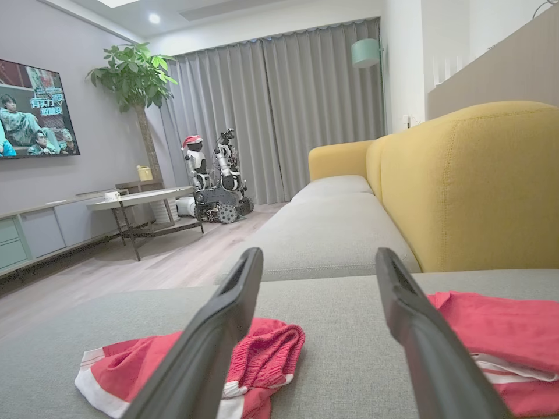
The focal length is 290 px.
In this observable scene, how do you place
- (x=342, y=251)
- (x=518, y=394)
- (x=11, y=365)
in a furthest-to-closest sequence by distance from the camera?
(x=342, y=251)
(x=11, y=365)
(x=518, y=394)

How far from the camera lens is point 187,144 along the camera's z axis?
386.0 cm

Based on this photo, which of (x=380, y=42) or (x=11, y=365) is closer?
(x=11, y=365)

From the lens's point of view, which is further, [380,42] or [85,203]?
[380,42]

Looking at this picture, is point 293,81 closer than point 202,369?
No

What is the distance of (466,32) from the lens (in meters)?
1.603

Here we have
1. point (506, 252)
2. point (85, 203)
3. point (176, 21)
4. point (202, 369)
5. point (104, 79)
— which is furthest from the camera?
point (176, 21)

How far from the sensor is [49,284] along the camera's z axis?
1.997m

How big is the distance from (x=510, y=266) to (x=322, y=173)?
2495 mm

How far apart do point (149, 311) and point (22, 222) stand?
2.104m

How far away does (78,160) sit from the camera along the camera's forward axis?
2.888m

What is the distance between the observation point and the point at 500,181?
540 mm

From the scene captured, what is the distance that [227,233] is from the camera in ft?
8.821

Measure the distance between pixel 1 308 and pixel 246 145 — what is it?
2925 millimetres

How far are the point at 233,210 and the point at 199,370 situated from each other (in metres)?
3.108

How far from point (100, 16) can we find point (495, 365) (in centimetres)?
423.0

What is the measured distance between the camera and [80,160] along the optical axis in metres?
2.911

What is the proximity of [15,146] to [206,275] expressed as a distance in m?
1.840

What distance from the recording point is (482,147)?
54.4 centimetres

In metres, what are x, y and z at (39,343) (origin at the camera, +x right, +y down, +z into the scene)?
(-0.399, 0.223, 0.498)

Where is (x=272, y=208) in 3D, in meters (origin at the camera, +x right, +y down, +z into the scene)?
(-0.076, -0.015, 3.725)

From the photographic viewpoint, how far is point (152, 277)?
6.011 feet

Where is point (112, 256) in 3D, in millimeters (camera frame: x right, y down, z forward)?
(-1325, 385, 2438)
